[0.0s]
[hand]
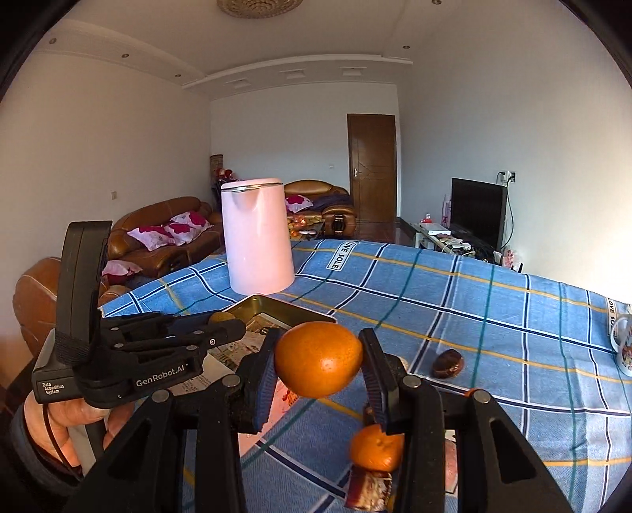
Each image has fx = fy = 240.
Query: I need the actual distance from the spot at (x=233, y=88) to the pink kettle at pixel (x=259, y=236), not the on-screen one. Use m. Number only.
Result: 4.546
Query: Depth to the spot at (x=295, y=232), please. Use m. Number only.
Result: 2.217
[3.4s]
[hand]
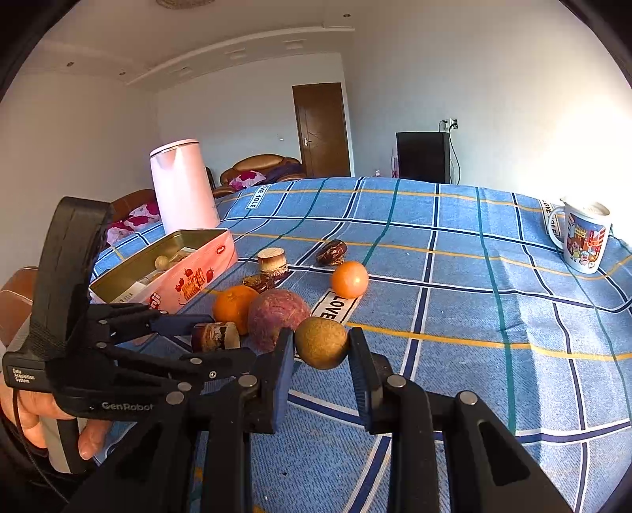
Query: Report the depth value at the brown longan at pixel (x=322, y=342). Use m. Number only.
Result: 0.107
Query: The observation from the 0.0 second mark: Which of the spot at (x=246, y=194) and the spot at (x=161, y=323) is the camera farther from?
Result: spot at (x=246, y=194)
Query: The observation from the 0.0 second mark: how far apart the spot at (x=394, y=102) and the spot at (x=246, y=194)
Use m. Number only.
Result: 4.547
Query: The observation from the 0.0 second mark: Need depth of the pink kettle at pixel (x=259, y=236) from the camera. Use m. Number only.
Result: 0.421
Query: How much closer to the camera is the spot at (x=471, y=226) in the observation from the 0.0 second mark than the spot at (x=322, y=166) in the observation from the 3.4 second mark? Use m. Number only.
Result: 2.595
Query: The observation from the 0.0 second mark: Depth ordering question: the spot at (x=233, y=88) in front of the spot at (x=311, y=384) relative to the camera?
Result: nope
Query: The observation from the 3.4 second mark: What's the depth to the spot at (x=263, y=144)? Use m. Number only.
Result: 3.798
